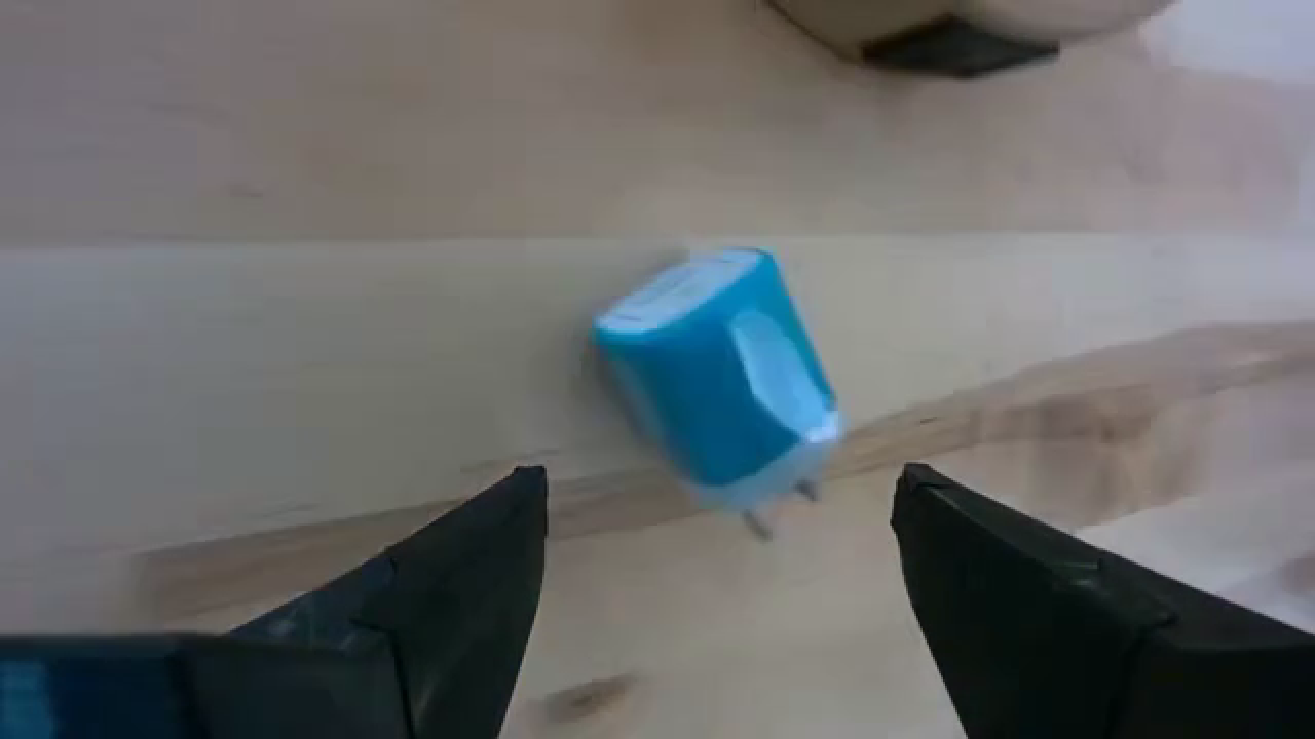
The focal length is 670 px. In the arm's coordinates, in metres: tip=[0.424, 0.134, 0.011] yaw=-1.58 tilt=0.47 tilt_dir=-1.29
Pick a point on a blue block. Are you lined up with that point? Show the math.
Blue block: at (720, 370)
Where the gripper would land: (725, 492)
Error right in the image: about -0.006 m
Error up in the image: about 0.023 m
Image right, in the arm's axes = (cos(yaw), sin(yaw)) = (cos(-1.58), sin(-1.58)) = (-0.009, -1.000)
Image up, in the arm's axes = (-sin(yaw), cos(yaw)) = (1.000, -0.009)
Move = error right * image right + error up * image up = -0.006 * (-0.009, -1.000) + 0.023 * (1.000, -0.009) = (0.023, 0.006) m
Target = tip + move = (0.424, 0.134) + (0.023, 0.006) = (0.447, 0.140) m
Length of the move = sqrt(0.023^2 + 0.006^2) = 0.024 m
Lined up (within 0.02 m)? 0.024 >= 0.02, so no
